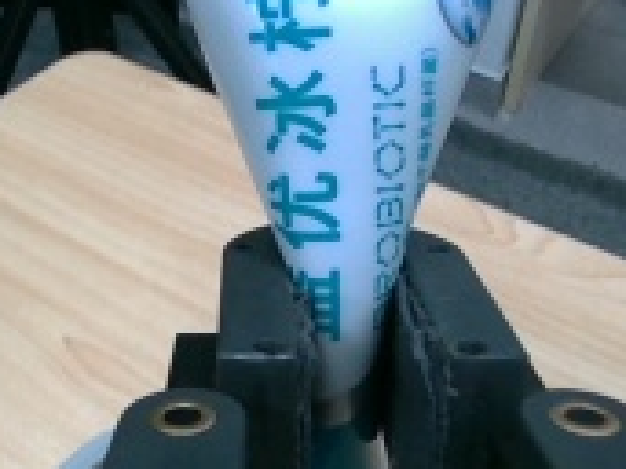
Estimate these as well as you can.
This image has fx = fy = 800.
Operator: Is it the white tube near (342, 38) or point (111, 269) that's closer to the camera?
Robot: the white tube near (342, 38)
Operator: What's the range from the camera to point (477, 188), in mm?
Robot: 1342 millimeters
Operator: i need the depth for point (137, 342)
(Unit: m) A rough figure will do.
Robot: 0.34 meters
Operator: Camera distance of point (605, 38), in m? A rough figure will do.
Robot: 1.67 meters
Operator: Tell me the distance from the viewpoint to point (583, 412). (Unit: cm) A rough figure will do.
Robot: 7 centimeters
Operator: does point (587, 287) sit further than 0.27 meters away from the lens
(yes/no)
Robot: yes
